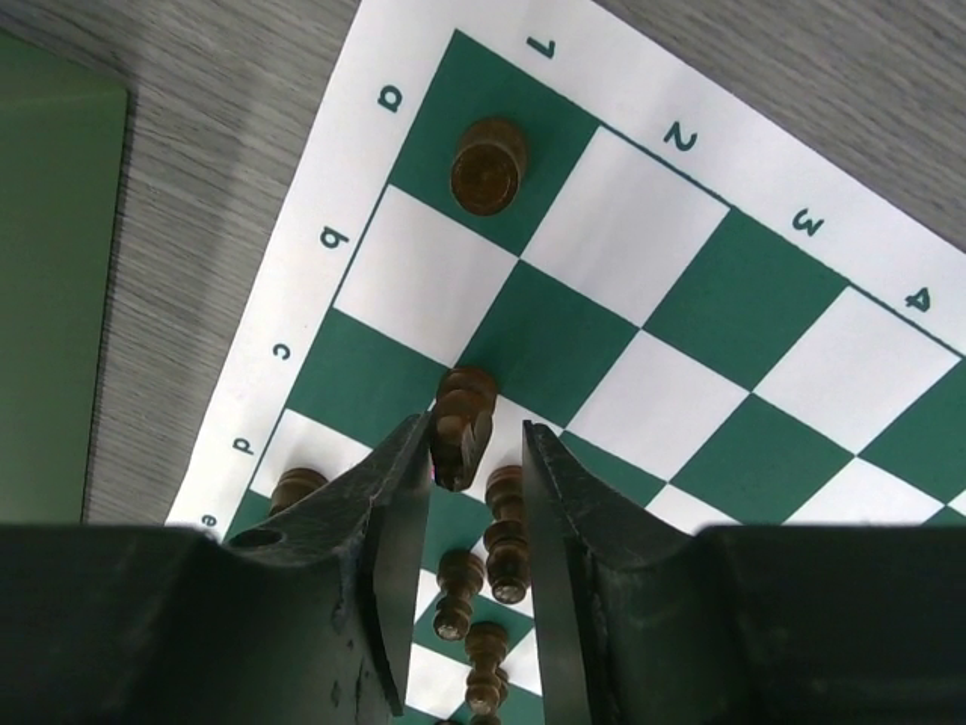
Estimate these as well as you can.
Operator: Say whether the arm needs to shift left or right to align with the green-and-white checked board at <735, 331>.
(A) left
(B) right
Robot: B
Operator: What is the forward (approach-axis) distance from the jaw tips to the green-and-white checked board at <735, 331>?
(A) 2.2 centimeters
(B) 1.2 centimeters
Robot: A
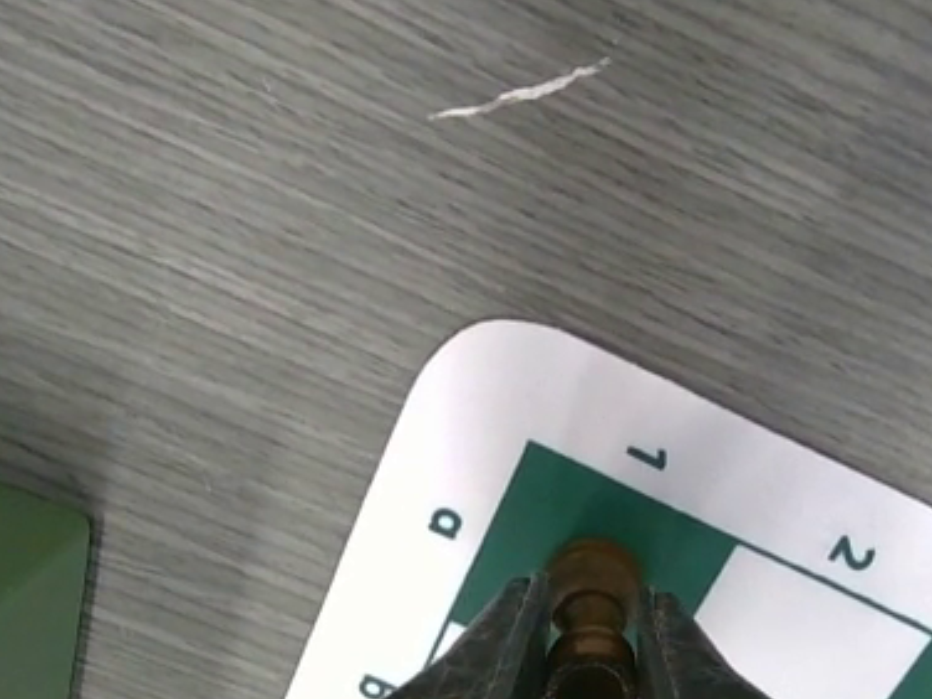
Operator: Say whether the arm needs to shift left or right to align with the green-and-white checked board at <896, 628>.
(A) right
(B) left
Robot: A
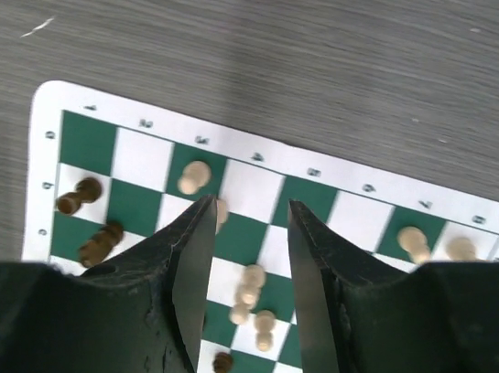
Operator: Say whether the arm needs to shift left or right to align with the green-and-white checked board at <134, 145>.
(A) right
(B) left
Robot: B
